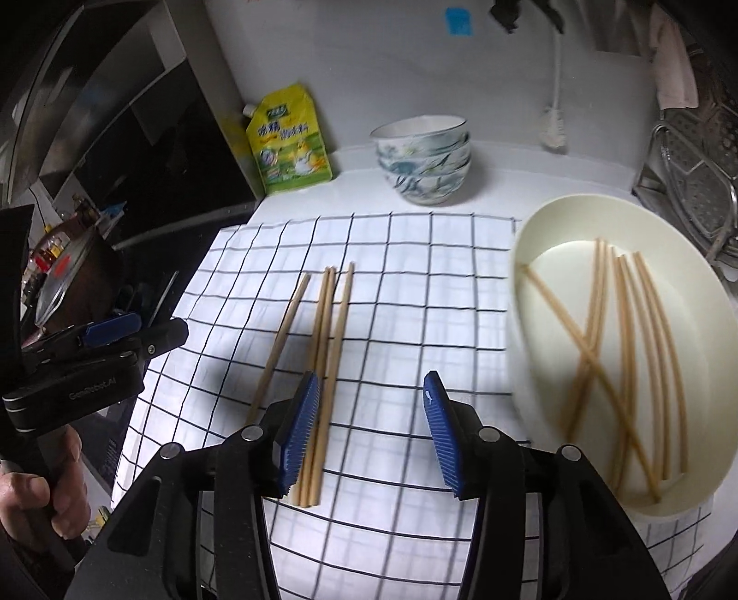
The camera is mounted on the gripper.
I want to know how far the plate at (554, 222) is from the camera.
0.215 metres.

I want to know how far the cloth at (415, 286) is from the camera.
0.276 metres.

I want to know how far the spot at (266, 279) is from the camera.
0.322 metres.

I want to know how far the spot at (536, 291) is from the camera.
0.218 metres.

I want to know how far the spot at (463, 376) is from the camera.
0.219 metres.

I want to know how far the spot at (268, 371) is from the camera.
0.255 metres.

